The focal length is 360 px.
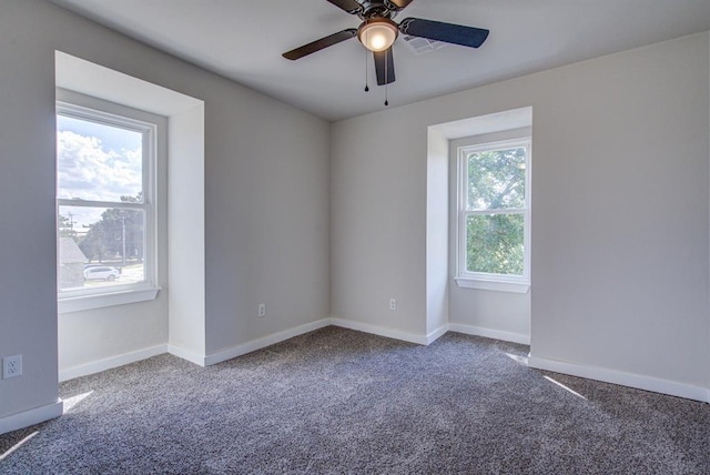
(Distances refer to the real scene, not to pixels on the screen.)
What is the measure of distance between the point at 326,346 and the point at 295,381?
831mm

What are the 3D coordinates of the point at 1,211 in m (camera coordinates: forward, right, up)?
(1.99, -1.96, 0.14)

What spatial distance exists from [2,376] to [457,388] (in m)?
2.82

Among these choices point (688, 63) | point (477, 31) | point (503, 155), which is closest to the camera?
point (477, 31)

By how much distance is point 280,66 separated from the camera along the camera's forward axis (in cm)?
290

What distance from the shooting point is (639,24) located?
7.61 ft

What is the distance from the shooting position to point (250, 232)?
3.45 metres

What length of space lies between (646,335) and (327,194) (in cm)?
327

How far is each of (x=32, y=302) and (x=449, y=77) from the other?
11.1 ft

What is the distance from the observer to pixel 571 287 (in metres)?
2.89

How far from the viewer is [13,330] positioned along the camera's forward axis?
6.70 ft

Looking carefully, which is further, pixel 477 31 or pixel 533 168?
pixel 533 168

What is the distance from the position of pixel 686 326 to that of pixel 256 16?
11.6 feet

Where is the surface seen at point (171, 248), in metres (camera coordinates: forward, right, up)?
(3.36, -1.72, -0.10)

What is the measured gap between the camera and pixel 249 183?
11.2 feet

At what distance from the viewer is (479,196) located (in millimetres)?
4012

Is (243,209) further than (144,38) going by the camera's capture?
Yes

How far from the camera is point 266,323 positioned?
3.63m

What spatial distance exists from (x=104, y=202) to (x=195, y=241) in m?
0.79

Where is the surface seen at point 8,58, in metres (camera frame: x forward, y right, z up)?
(2.01, -1.94, 1.00)

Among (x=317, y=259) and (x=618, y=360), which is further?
(x=317, y=259)

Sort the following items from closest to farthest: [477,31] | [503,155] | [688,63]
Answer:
[477,31]
[688,63]
[503,155]

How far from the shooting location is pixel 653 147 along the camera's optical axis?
8.45 feet
